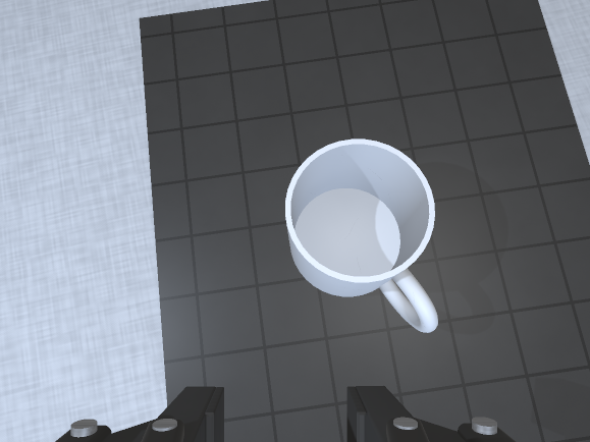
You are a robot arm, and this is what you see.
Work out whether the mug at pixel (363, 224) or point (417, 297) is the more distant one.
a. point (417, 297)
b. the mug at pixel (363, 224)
b. the mug at pixel (363, 224)
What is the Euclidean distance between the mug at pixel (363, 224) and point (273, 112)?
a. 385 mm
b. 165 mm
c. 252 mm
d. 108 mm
d. 108 mm
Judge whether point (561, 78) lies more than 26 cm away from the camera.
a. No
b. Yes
b. Yes
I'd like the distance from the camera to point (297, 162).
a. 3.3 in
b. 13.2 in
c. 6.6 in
b. 13.2 in
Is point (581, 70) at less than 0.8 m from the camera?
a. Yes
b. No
a. Yes
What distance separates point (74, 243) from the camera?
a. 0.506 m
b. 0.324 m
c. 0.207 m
b. 0.324 m
